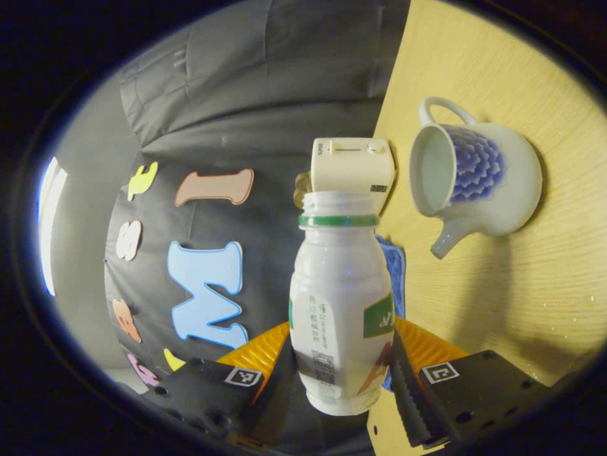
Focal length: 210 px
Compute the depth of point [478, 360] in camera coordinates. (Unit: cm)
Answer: The depth is 4.3 cm.
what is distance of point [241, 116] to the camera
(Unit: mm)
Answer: Estimated at 587 mm.
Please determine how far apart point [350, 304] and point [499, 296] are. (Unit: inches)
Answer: Approximately 5.0 in.
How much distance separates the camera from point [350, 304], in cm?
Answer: Approximately 7.7 cm.
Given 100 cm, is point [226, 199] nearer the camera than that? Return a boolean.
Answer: True
